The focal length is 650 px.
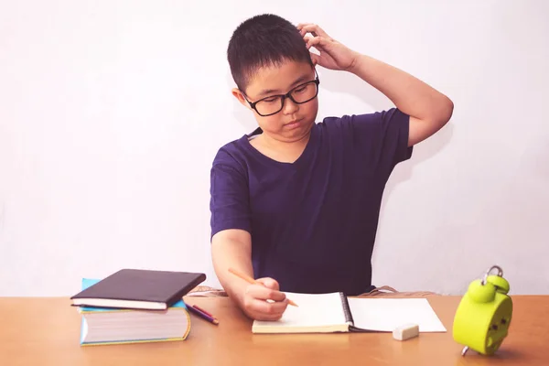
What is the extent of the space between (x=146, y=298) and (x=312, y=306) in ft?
1.05

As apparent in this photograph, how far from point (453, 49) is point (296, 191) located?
3.69 feet

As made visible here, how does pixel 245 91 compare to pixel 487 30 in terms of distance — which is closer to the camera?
pixel 245 91

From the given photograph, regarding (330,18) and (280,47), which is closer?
(280,47)

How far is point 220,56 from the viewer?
246 cm

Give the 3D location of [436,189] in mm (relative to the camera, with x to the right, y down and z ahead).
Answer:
(622, 26, 2496)

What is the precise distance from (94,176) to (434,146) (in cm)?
130

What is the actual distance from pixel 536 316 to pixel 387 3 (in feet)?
5.08

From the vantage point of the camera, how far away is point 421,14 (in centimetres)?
242

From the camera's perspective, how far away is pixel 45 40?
8.03 ft

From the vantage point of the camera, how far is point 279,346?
40.3 inches

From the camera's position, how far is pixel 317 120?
2465 mm

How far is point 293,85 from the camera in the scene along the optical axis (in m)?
1.48

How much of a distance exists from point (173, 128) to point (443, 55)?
1.05 metres

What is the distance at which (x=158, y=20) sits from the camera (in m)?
2.44

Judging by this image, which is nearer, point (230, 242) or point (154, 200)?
point (230, 242)

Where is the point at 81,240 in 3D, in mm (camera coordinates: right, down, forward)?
(-743, 221, 2514)

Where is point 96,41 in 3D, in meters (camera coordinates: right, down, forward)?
(-0.67, -0.53, 2.45)

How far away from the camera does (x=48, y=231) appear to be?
2.51m

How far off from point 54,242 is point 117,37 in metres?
0.82

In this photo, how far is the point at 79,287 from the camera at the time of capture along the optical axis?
2.53 m
